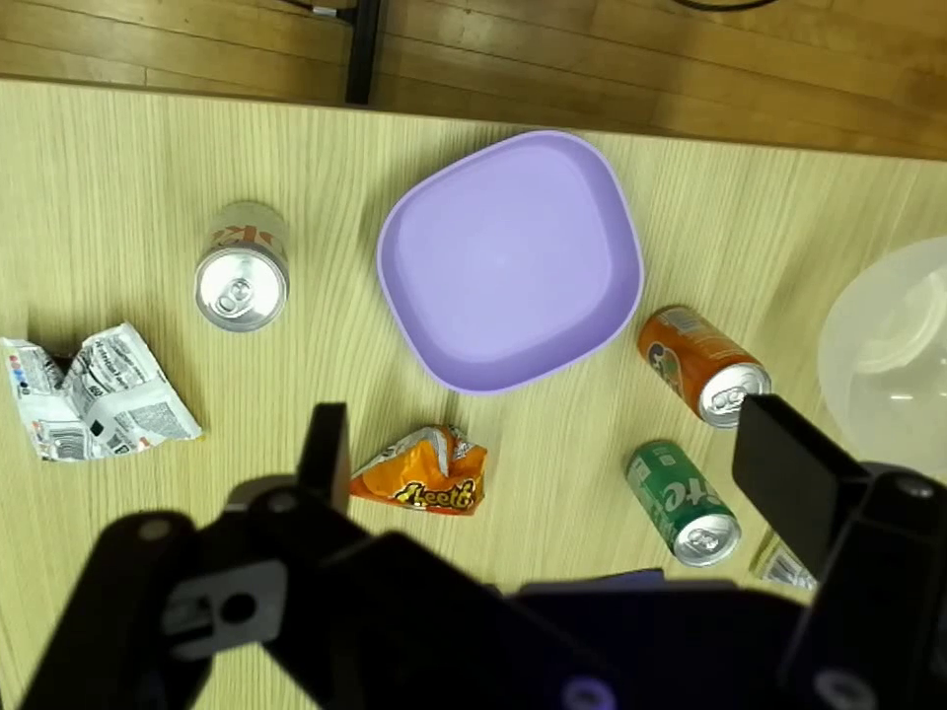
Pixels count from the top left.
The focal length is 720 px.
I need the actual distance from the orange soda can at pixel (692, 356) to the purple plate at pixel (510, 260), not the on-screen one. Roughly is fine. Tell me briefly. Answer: Looks like 15 centimeters.
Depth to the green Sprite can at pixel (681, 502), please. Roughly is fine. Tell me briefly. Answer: 57 centimeters, roughly.
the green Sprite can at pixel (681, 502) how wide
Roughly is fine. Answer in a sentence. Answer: That'd be about 5 centimeters.
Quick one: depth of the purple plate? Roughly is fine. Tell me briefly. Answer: Maybe 55 centimeters.
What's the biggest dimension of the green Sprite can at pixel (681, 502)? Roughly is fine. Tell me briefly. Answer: Approximately 11 centimeters.
